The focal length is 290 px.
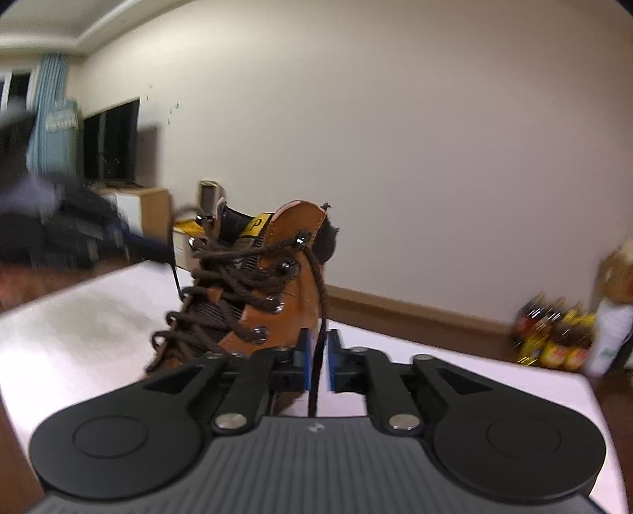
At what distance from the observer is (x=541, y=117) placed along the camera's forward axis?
47.49 inches

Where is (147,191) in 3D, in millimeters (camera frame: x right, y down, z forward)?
(-1483, -606, 2221)

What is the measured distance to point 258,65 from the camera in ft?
5.841

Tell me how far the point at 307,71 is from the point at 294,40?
28.8 cm

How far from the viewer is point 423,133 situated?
1.541m

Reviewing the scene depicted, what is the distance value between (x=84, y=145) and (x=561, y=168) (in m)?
4.423

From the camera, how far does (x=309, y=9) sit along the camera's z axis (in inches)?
59.61

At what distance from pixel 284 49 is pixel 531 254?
2.138 m

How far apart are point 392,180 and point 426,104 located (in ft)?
1.713

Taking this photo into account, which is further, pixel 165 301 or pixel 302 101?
pixel 302 101

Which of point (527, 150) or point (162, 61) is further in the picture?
point (162, 61)

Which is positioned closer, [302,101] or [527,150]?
[527,150]

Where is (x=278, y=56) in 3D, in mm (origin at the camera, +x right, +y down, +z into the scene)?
(-277, -1447, 1711)

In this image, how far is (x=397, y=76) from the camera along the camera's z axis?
4.862 ft

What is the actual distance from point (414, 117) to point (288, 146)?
0.846m

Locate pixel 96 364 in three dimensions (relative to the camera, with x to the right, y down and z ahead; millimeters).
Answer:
(-269, 127, 267)

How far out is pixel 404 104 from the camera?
152.8 cm

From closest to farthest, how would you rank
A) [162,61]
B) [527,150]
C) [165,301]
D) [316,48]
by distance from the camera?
[165,301], [527,150], [316,48], [162,61]

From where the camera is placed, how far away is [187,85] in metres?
2.036

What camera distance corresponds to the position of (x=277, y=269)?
0.171 m

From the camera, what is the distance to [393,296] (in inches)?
74.96

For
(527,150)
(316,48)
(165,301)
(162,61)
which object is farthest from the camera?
(162,61)

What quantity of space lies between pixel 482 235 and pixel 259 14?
2260mm
